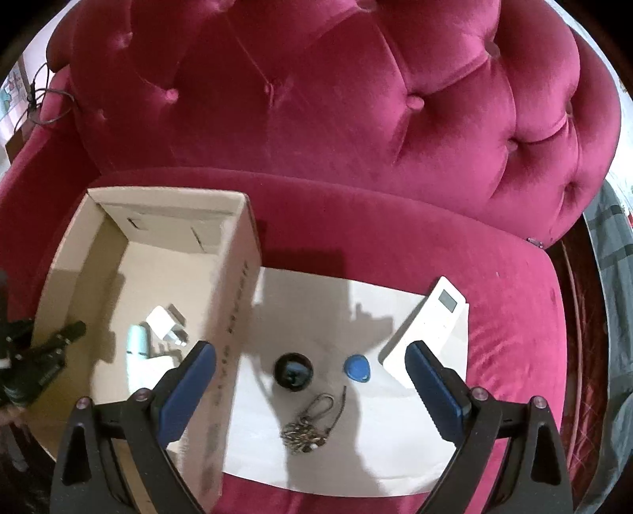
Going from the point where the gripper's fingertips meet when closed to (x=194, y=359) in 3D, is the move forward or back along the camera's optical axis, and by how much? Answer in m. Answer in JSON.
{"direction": "back", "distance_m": 0.040}

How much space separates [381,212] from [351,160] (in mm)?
85

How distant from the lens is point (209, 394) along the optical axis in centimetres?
15.0

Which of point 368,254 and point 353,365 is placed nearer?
point 353,365

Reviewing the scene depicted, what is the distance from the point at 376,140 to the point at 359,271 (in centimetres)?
18.0

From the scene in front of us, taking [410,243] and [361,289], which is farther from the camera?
[410,243]

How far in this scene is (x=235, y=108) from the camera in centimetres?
26.9

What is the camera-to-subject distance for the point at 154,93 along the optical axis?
247 millimetres

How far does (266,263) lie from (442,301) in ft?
0.694

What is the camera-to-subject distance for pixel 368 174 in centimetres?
33.4

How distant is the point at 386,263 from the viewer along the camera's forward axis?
11.41 inches

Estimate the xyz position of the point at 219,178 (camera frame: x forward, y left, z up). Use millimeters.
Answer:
(353, 146, 150)

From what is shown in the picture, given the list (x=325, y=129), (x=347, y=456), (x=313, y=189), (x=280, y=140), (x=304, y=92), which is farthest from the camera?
(x=313, y=189)

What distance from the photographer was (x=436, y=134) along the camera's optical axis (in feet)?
0.851

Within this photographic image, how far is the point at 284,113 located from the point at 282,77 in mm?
52

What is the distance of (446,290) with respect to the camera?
0.259 metres

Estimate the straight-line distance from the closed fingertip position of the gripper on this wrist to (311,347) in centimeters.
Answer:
12.3

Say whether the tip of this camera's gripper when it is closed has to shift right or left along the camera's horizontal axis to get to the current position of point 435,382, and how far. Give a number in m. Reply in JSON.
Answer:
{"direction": "right", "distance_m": 0.046}

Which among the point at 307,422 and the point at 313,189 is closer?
the point at 307,422

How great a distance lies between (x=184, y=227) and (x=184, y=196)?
0.056m

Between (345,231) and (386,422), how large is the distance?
0.233m

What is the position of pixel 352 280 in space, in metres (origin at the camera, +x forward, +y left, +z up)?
(0.268, -0.047, -0.010)

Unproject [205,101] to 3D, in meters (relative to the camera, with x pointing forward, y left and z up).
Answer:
(0.261, 0.149, 0.243)

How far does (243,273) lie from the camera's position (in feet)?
0.683

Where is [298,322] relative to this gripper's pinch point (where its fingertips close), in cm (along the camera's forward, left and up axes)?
(12.5, 1.3, -1.8)

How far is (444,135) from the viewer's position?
25.6 cm

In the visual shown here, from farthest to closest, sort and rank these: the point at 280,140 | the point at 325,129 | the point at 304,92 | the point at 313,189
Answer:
the point at 313,189, the point at 280,140, the point at 325,129, the point at 304,92
